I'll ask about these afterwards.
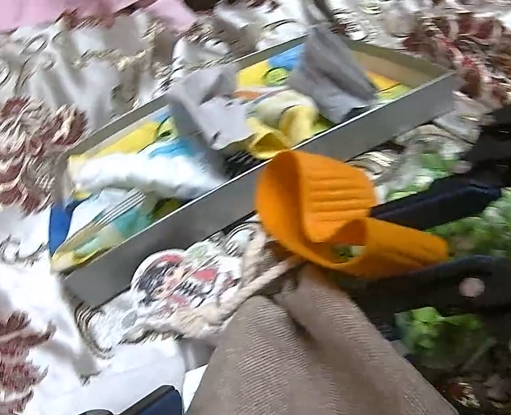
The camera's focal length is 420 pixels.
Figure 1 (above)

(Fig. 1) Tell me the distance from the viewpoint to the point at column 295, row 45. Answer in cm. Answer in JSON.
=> {"estimate_cm": 52.1}
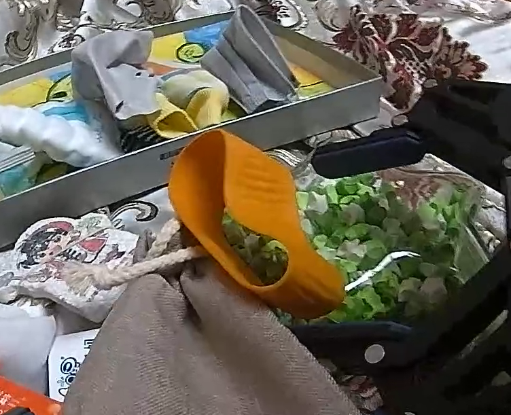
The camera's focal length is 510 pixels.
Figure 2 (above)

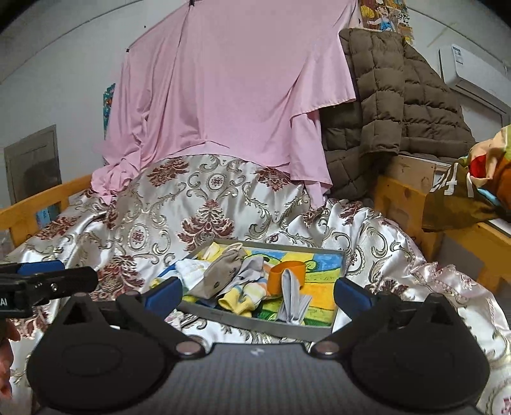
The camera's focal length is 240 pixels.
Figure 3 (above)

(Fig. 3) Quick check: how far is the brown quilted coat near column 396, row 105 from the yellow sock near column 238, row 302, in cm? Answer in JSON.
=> {"estimate_cm": 62.3}
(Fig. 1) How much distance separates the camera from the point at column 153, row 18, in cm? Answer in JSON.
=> {"estimate_cm": 63.3}
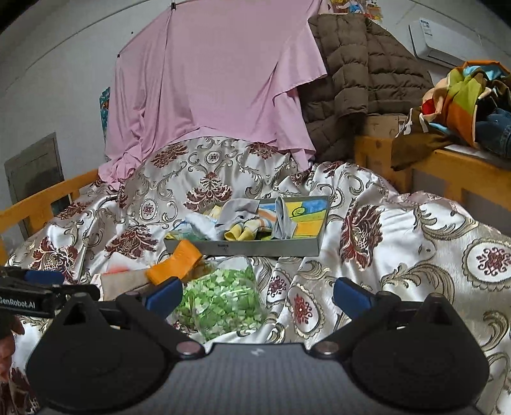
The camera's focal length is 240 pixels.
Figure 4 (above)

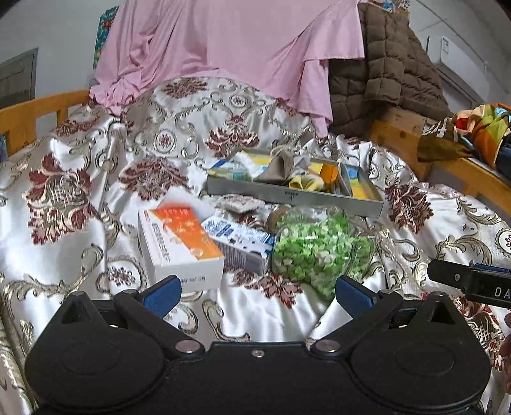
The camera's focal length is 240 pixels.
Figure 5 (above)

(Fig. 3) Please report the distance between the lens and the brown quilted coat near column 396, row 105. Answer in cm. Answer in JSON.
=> {"estimate_cm": 51.0}
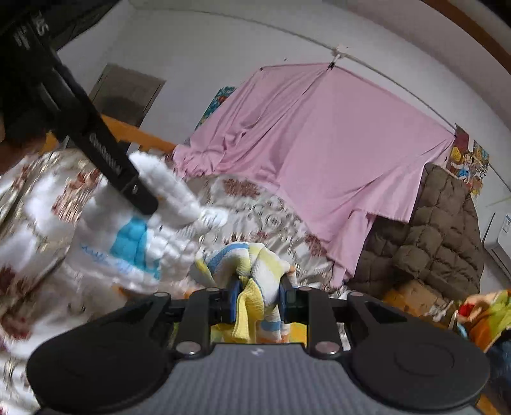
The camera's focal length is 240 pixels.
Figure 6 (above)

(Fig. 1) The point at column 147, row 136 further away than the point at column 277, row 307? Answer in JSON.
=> {"estimate": true}
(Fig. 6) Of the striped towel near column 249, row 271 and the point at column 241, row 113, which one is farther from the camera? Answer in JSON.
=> {"estimate": "point at column 241, row 113"}
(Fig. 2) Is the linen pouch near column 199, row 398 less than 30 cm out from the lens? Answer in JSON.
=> {"estimate": true}
